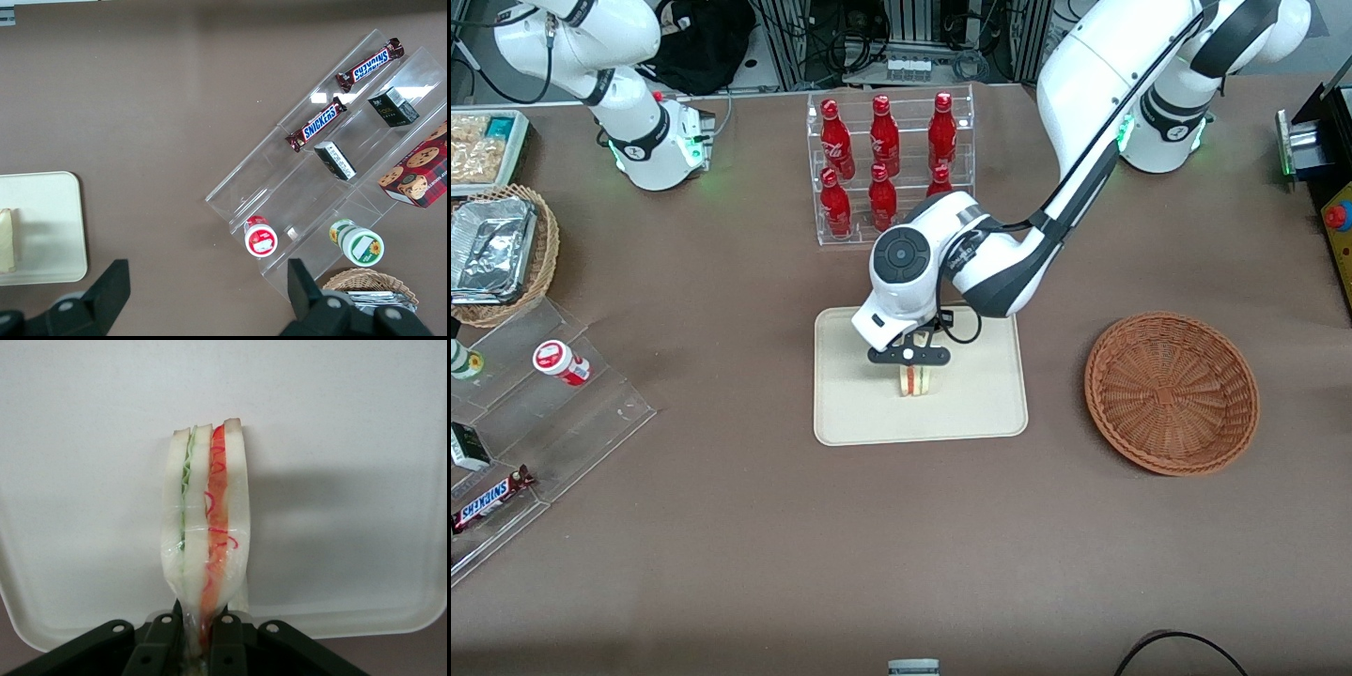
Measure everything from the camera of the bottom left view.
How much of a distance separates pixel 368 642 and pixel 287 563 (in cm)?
11.4

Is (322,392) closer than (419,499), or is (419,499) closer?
(322,392)

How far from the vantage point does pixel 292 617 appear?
244mm

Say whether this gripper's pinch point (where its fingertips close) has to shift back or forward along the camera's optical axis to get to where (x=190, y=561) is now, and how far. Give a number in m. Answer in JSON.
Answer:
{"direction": "back", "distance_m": 0.019}

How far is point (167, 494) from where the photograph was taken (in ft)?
0.55

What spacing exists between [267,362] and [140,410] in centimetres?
9.8

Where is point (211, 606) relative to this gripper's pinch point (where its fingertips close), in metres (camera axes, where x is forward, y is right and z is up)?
(-0.026, 0.005, 0.004)

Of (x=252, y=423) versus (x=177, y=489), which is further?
(x=252, y=423)

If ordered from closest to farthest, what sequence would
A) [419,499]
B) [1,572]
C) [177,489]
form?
[177,489]
[419,499]
[1,572]

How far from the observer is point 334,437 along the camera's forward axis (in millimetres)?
200

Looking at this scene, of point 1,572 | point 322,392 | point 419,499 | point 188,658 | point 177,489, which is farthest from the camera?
point 1,572

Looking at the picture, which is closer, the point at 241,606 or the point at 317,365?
the point at 317,365

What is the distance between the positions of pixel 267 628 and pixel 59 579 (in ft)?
0.69

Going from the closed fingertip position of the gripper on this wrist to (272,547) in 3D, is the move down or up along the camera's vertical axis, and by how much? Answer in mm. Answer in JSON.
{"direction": "up", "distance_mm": 23}

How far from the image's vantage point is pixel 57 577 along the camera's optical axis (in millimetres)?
240

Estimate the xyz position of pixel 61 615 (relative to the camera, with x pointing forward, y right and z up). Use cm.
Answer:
(25.1, -15.3, -9.7)

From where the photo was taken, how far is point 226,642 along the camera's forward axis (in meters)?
0.10

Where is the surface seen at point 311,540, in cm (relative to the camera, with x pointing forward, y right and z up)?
(22.3, 7.1, -2.4)

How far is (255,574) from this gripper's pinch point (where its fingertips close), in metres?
0.08

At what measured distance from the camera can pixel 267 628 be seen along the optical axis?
0.11 m

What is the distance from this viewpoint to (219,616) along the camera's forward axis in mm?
120

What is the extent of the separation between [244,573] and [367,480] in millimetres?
130

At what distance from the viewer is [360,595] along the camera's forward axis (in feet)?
0.78

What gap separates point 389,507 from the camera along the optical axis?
0.21 metres

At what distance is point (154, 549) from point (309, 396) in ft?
0.56

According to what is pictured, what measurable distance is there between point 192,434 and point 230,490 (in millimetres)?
61

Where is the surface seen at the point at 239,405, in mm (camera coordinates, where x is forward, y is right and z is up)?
(196, 10, 77)
